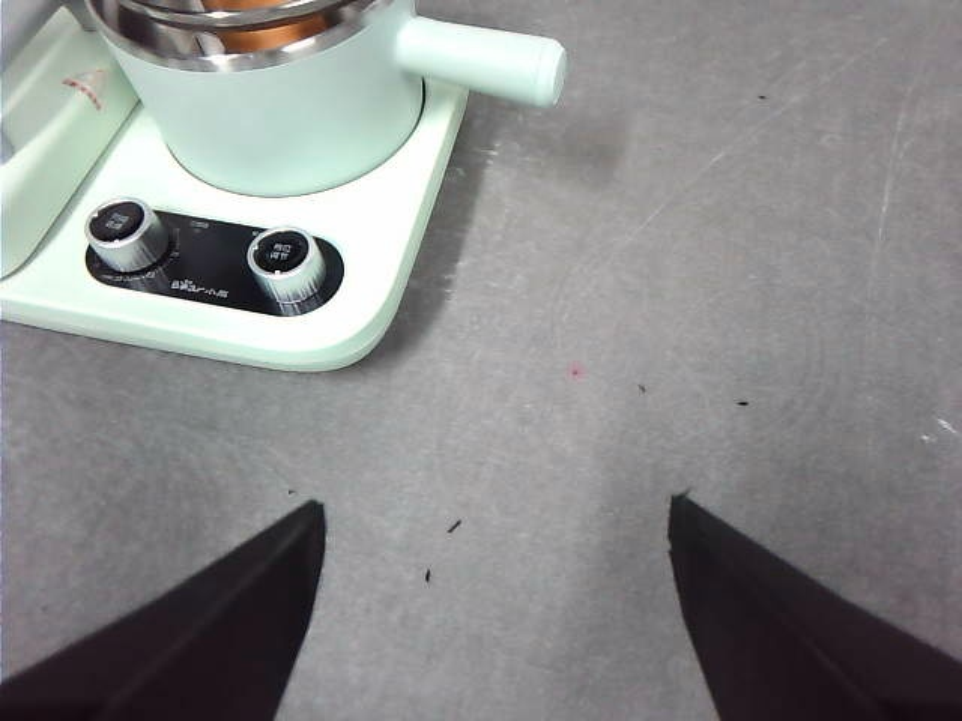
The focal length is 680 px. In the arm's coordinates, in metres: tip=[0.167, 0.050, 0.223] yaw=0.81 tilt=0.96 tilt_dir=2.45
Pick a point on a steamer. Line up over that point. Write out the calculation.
Steamer: at (269, 122)
Spot straight below the gripper: (534, 688)
Gap right in the image ≈ -0.116 m
Gap up in the image ≈ 0.229 m
Image right, in the arm's axes = (cos(yaw), sin(yaw)) = (cos(0.81), sin(0.81)) = (0.689, 0.724)
Image up, in the arm's axes = (-sin(yaw), cos(yaw)) = (-0.724, 0.689)
Move = gap right × image right + gap up × image up = -0.116 × (0.689, 0.724) + 0.229 × (-0.724, 0.689) = (-0.246, 0.074) m
New position = tip + move = (0.167, 0.050) + (-0.246, 0.074) = (-0.079, 0.124) m
Distance to move = √((-0.246)² + 0.074²) = 0.257 m
Lined up already (within 0.02 m)? 0.257 ≥ 0.02, so no
